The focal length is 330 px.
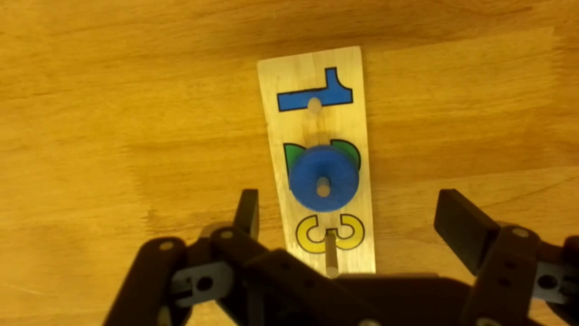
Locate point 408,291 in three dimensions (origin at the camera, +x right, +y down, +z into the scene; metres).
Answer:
(0.032, 0.034, 0.090)

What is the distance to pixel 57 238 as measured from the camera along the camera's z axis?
9.04 inches

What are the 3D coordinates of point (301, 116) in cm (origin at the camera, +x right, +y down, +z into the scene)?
(0.7, -2.6, 18.1)

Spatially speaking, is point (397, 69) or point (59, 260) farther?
point (59, 260)

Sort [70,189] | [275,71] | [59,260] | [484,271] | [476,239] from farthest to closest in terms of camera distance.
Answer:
[59,260] → [70,189] → [275,71] → [476,239] → [484,271]

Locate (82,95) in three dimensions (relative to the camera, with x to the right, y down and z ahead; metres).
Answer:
(-0.121, -0.040, 0.194)

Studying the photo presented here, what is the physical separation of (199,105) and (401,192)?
130 mm

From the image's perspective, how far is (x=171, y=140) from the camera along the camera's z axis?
199 millimetres

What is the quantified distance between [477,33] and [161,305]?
0.600 ft

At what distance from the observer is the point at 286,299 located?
0.081 m

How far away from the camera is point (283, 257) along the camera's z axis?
0.094 metres

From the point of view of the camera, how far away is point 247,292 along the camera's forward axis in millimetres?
96

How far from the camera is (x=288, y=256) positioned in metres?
0.095

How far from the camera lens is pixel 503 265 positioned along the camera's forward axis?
0.092m

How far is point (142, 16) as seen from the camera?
17.7 centimetres

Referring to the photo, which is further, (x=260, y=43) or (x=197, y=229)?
(x=197, y=229)

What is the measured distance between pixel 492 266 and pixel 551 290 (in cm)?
4.3

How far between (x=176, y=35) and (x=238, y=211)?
10.9 cm

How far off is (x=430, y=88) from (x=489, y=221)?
0.081m

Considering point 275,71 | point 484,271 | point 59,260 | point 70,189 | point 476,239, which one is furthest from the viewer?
point 59,260

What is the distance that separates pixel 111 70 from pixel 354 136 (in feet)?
0.466

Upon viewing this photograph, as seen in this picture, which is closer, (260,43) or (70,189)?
(260,43)

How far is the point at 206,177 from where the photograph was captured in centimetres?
20.5
